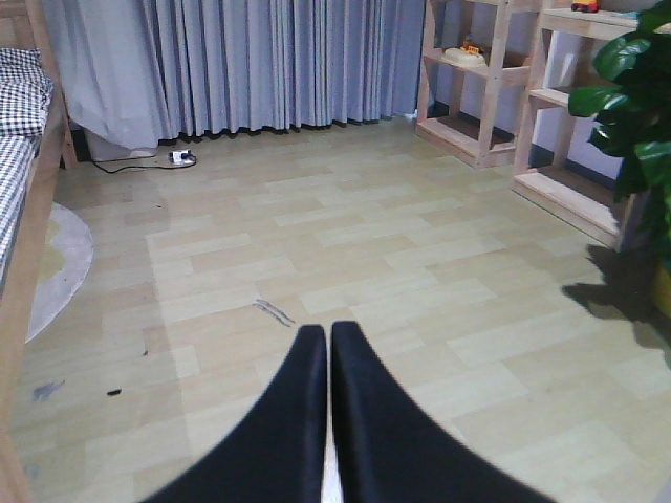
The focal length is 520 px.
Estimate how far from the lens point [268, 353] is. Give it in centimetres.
146.3 centimetres.
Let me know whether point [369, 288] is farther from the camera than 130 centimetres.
Yes.
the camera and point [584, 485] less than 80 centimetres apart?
No.
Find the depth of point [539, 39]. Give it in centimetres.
219.2 centimetres.
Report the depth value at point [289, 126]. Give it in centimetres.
329.0 centimetres.
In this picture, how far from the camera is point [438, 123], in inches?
125.3 inches.
